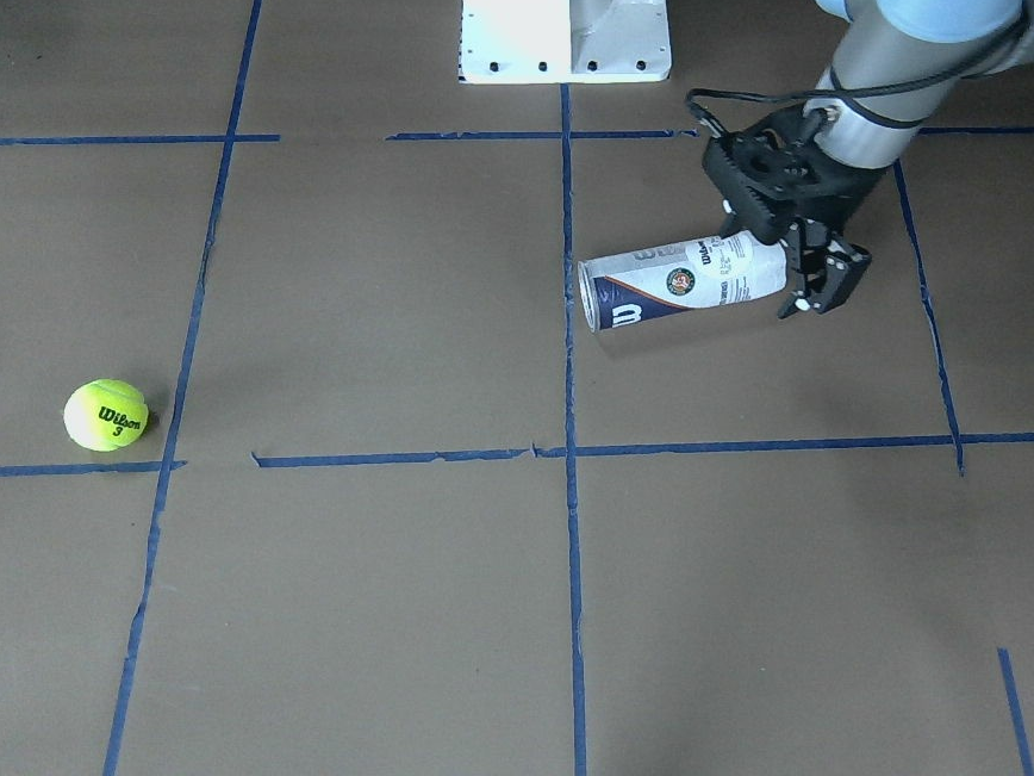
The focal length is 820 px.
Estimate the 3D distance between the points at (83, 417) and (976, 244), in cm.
95.0
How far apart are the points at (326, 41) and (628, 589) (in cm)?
76.5
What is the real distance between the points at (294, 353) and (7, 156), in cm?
43.7
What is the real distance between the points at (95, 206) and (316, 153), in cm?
24.5
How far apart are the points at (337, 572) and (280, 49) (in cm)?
65.4
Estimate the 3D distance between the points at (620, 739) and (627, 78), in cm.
75.0
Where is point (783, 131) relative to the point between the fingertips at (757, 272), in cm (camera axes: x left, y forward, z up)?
0.6, -15.6, 8.2
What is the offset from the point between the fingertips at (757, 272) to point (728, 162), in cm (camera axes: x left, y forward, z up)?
4.6, -17.2, 5.7
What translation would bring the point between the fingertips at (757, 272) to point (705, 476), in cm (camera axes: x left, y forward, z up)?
3.6, 10.0, -19.5
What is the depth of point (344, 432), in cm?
83.3
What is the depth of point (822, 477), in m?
0.839
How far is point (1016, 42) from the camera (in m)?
0.503
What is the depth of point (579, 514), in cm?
80.8
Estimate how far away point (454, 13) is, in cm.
105.9
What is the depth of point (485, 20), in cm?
104.2
